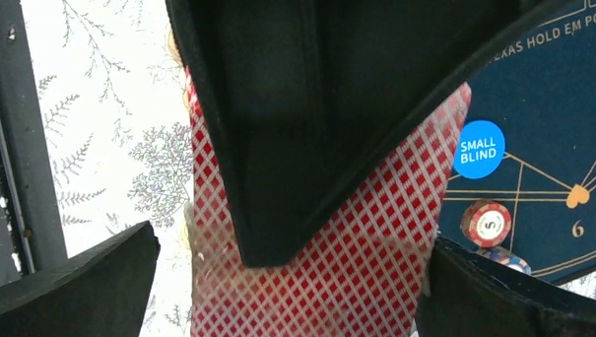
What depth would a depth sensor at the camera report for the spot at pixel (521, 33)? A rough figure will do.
Approx. 8 cm.
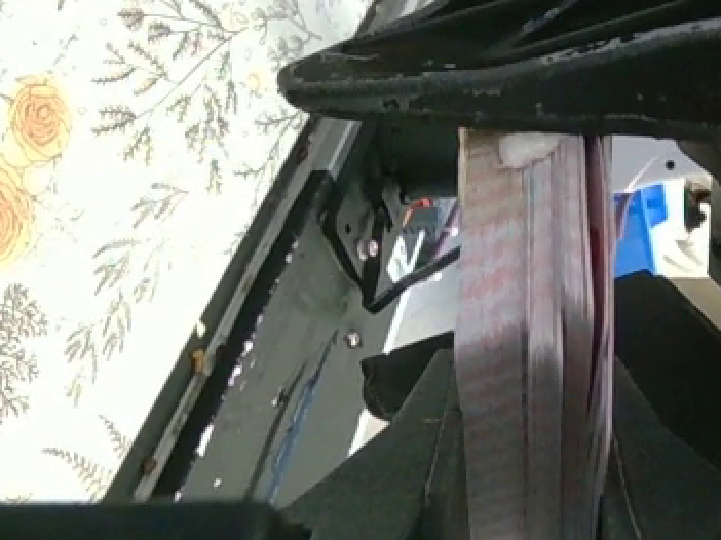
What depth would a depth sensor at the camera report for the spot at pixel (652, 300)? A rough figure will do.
Approx. 19 cm.
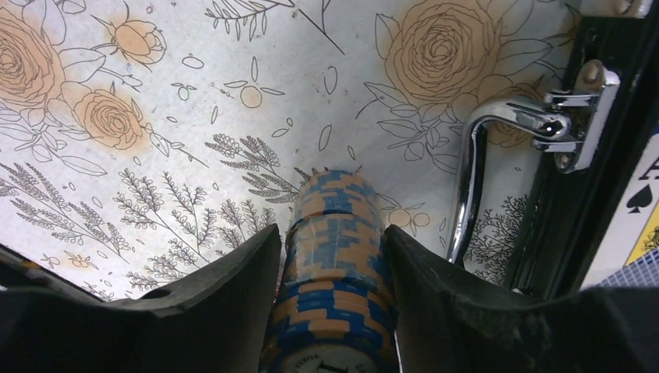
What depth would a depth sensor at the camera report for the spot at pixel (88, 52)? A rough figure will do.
Approx. 13 cm.
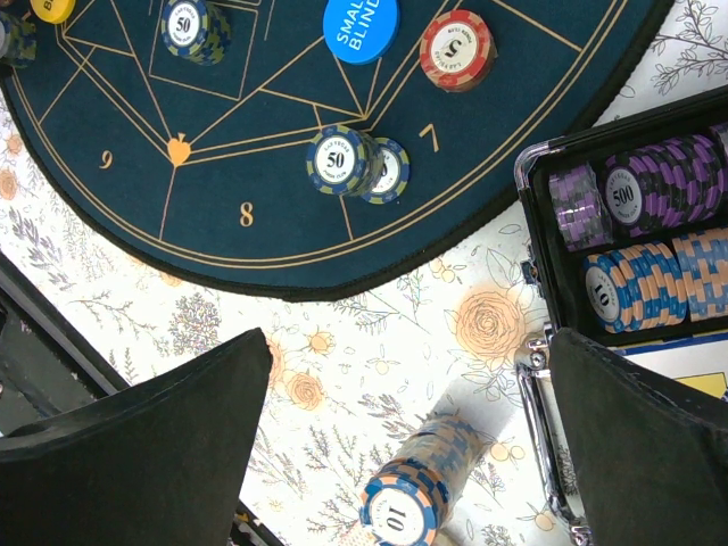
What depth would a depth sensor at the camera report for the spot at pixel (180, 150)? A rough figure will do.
Approx. 38 cm.
